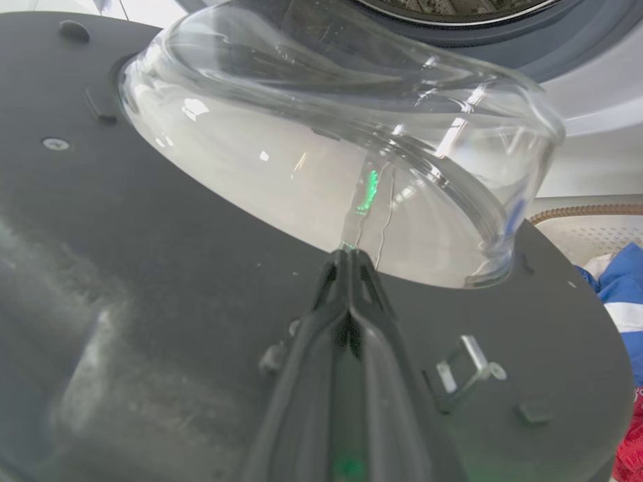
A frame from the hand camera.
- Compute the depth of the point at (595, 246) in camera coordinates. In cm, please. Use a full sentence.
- The range from the camera to the point at (595, 246) is 46.1 centimetres.
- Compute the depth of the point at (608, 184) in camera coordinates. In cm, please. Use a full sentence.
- The range from the camera to the point at (608, 184) is 43.2 centimetres.
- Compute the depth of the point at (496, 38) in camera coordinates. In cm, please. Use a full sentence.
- The range from the camera to the point at (496, 38) is 34.1 centimetres.
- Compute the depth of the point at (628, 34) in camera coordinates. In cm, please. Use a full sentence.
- The range from the camera to the point at (628, 34) is 23.0 centimetres.
